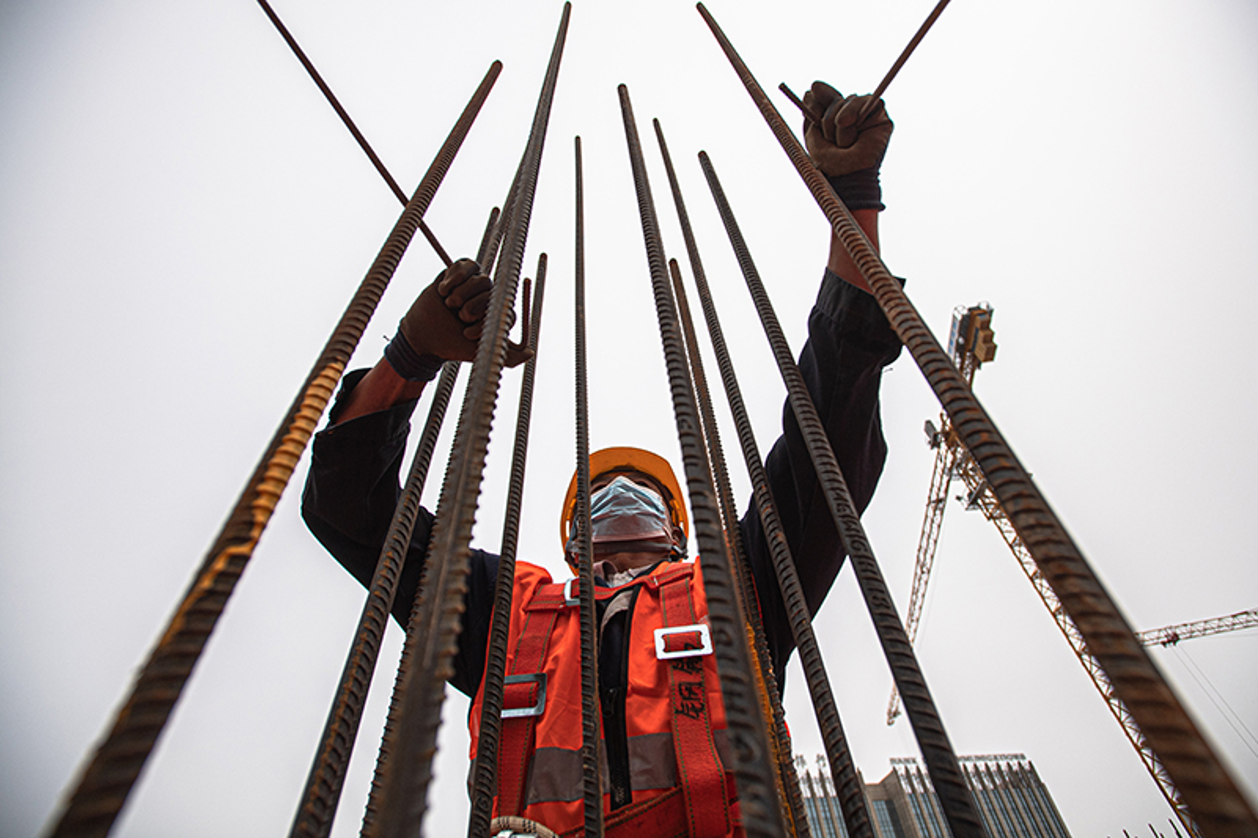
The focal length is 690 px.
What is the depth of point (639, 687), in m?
0.820
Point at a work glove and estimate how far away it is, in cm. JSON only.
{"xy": [445, 324], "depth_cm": 72.8}
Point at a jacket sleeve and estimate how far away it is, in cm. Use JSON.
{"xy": [851, 441], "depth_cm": 82.3}
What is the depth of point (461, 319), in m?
0.719
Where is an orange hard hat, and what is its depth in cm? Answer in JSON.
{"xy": [628, 464], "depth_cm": 147.6}
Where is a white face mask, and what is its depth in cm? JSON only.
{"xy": [629, 513], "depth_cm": 124.2}
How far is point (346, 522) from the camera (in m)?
0.890
